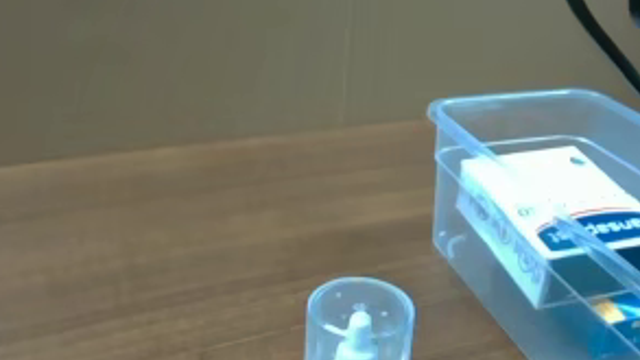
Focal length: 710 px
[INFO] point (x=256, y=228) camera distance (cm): 50
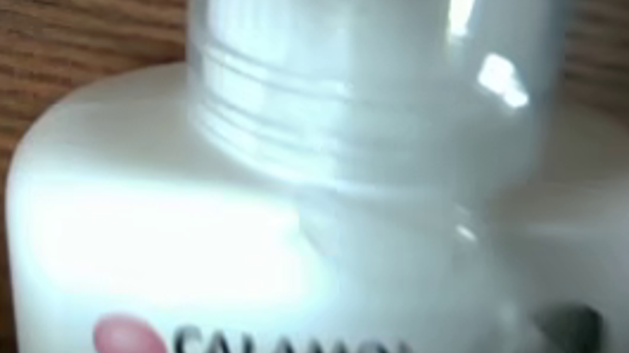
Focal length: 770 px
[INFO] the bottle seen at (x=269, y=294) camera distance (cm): 6
